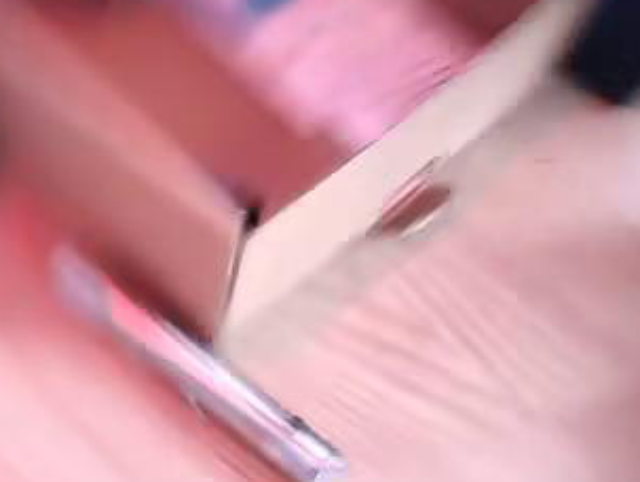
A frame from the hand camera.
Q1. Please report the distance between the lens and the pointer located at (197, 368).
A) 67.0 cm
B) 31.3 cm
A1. B)

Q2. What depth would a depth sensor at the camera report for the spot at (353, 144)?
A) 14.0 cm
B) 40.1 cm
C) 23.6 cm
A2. B)

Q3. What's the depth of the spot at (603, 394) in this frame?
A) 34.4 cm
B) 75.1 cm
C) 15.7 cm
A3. A)

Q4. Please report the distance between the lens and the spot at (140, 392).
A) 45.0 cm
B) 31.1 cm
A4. B)

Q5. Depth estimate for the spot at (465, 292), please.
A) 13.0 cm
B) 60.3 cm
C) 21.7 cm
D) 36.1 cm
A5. D)

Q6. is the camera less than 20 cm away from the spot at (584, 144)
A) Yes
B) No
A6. B)

